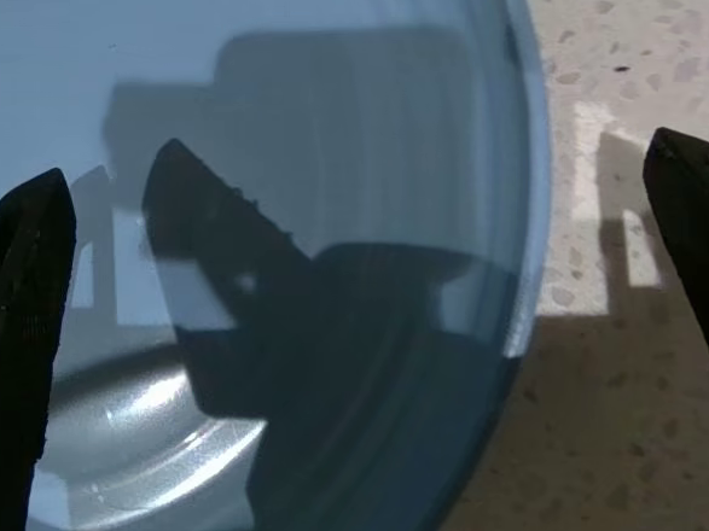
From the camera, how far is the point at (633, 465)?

Approximately 13.8 cm.

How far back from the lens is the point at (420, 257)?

Approximately 13.9 cm.

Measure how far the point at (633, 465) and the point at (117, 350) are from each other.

Approximately 9.6 cm.

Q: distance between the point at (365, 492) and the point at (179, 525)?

Approximately 3.7 cm.

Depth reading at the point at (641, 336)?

Approximately 13.9 cm.

